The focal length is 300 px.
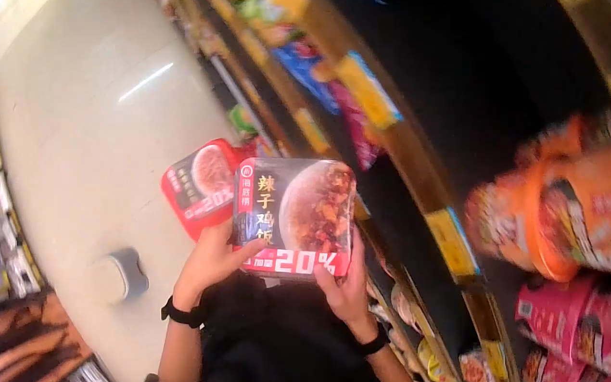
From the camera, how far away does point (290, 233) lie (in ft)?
1.35

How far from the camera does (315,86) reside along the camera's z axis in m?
0.51

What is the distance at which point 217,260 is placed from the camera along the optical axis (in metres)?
0.38

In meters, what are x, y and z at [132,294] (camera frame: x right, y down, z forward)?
(-0.852, 0.489, 1.203)

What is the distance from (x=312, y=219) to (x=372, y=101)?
184 millimetres

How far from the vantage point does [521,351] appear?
309 mm

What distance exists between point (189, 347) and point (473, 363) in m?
0.59

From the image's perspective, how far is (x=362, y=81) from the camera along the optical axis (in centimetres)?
30.1

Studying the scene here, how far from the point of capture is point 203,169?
773 mm

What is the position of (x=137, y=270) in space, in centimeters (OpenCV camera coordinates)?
(-83.7, 38.0, 125.5)

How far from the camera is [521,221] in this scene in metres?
0.20

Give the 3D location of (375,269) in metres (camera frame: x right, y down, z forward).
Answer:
(0.198, 0.220, 0.797)

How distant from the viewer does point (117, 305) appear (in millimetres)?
1159

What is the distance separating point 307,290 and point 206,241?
0.23m

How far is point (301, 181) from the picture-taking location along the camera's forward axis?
41.1 cm

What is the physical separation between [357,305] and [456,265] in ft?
0.51

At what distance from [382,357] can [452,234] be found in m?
0.23
